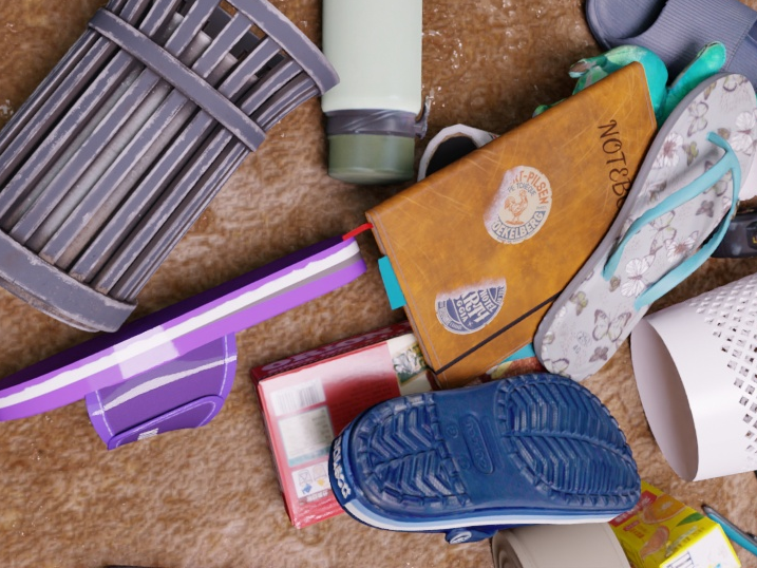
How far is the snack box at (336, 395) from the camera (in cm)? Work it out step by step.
Endpoints: (268, 439), (432, 388)
Actual span ≈ 13.2 cm
Apparent span = sqrt((432 - 268)^2 + (439 - 388)^2) = 172 px
Focal length ≈ 970 px
Distance from the camera = focal length * actual span / apparent span = 970 * 13.2 / 172 = 74.4 cm
